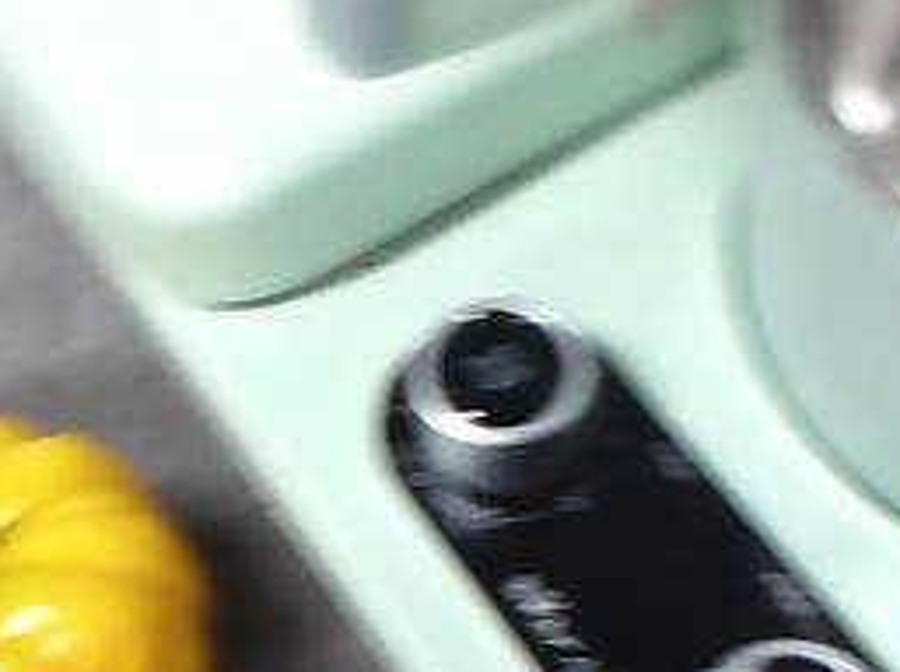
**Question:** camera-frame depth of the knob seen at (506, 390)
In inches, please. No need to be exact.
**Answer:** I'd estimate 11in.

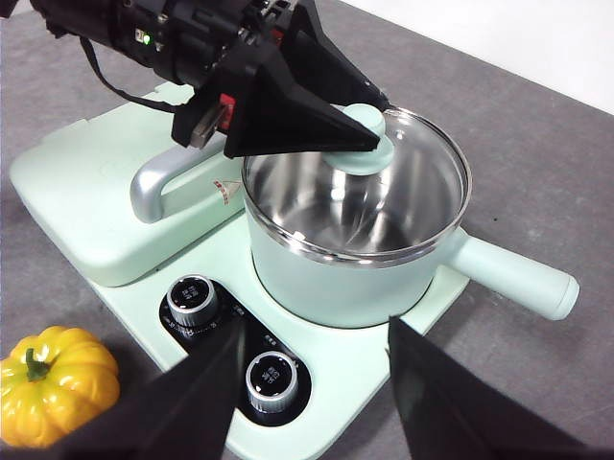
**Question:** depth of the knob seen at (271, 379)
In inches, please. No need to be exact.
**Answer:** I'd estimate 11in.

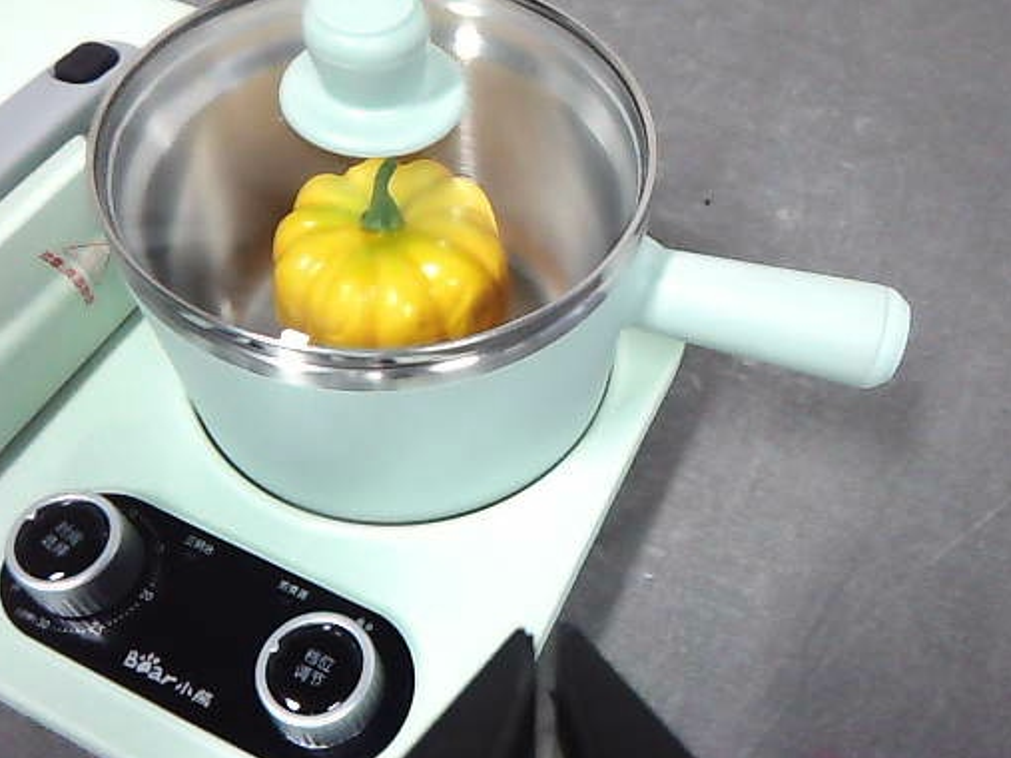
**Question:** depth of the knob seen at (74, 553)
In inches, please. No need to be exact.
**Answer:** I'd estimate 10in.

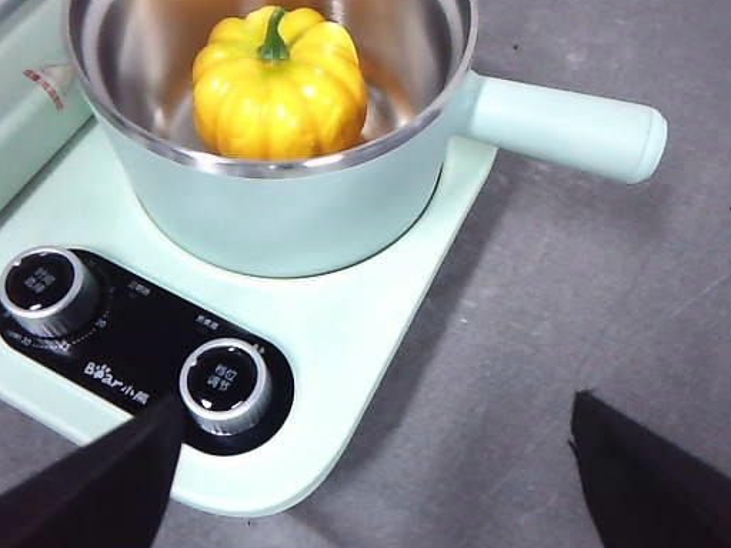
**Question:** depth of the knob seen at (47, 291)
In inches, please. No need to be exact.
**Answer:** I'd estimate 10in.

